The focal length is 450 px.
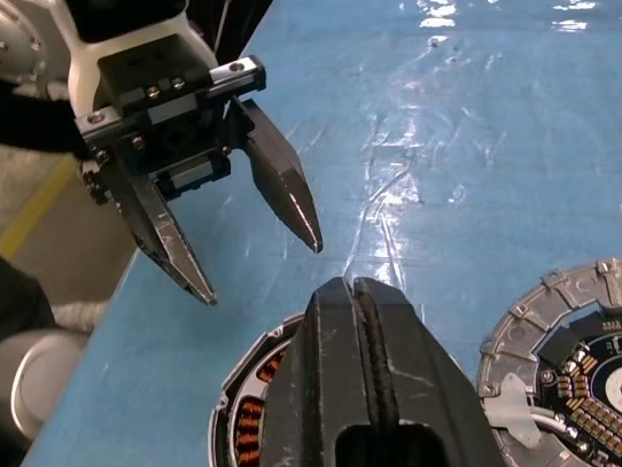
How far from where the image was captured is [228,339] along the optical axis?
220 mm

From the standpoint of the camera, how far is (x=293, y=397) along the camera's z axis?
0.222 feet

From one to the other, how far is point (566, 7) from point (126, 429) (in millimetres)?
469

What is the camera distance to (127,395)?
0.206 meters

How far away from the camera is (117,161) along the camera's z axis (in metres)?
0.169

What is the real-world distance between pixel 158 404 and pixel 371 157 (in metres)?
0.194

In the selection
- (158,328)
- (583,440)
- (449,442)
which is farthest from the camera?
(158,328)

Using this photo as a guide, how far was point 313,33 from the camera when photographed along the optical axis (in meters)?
0.420

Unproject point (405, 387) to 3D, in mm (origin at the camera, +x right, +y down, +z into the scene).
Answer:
(14, 22, 65)

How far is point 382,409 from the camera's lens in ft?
0.208

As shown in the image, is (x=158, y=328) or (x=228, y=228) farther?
(x=228, y=228)

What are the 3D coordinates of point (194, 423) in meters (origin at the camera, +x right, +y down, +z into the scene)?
(-0.051, 0.084, 0.195)

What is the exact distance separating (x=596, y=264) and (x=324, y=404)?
0.471ft

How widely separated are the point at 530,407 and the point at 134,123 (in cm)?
16.9

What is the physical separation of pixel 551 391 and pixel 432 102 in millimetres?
235

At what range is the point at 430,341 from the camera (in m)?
0.076

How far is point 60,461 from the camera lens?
189 mm

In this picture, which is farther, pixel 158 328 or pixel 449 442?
pixel 158 328

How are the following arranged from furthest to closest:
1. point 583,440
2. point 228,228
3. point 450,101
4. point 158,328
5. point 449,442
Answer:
point 450,101 → point 228,228 → point 158,328 → point 583,440 → point 449,442

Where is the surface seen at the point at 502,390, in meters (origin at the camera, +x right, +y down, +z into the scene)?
(0.065, 0.054, 0.153)

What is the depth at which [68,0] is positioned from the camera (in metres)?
0.155

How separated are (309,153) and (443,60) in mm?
151

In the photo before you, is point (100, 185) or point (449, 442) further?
point (100, 185)
